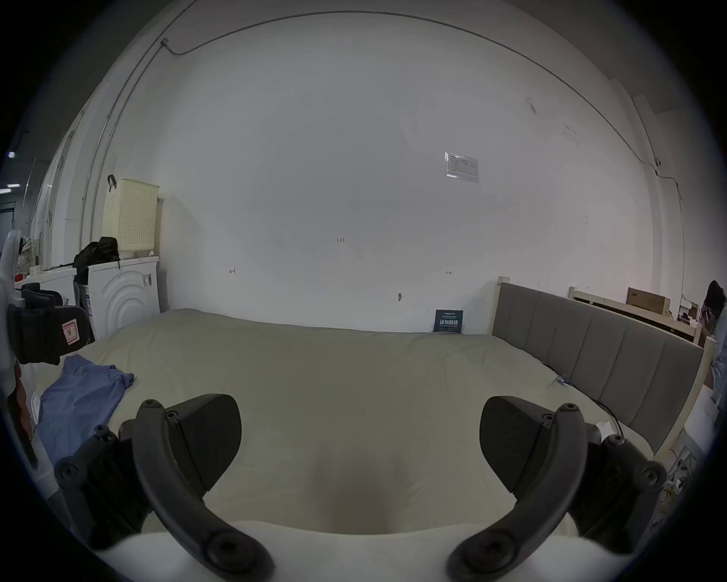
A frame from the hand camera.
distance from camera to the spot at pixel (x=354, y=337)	100.8 centimetres.
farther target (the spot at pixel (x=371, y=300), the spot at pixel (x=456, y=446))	The spot at pixel (x=371, y=300).
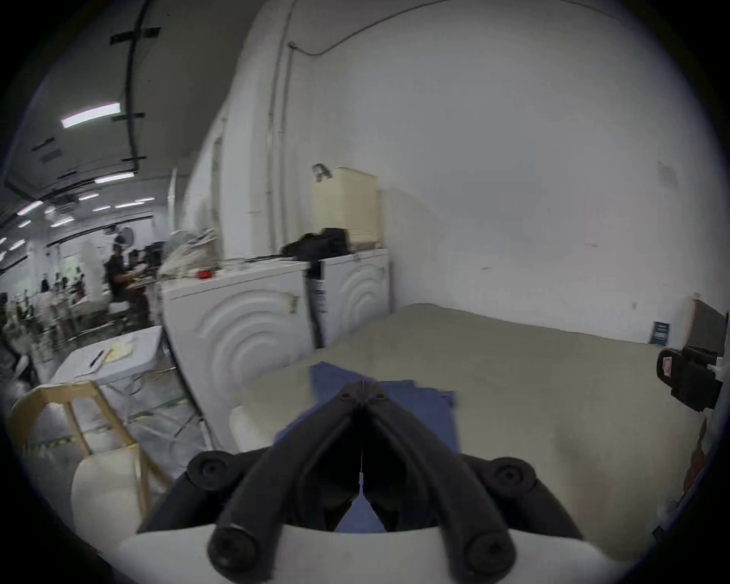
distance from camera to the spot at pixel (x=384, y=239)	146.9 centimetres.
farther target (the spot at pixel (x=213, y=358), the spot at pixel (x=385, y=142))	The spot at pixel (x=385, y=142).
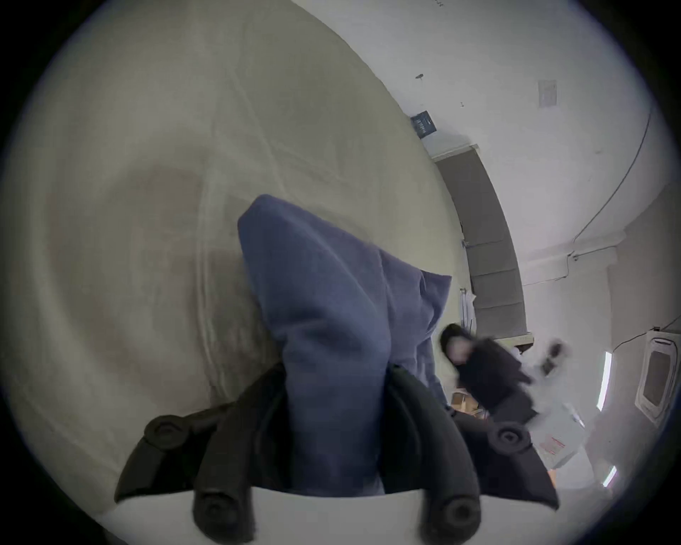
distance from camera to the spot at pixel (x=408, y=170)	37.8 centimetres.
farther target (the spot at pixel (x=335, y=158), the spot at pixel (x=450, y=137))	The spot at pixel (x=450, y=137).
